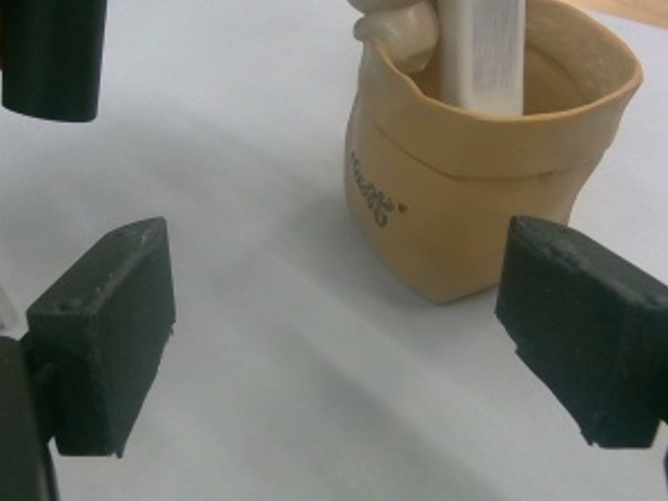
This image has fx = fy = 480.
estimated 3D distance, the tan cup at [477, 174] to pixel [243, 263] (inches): 3.7
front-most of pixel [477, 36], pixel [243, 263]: pixel [477, 36]
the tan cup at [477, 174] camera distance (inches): 4.9
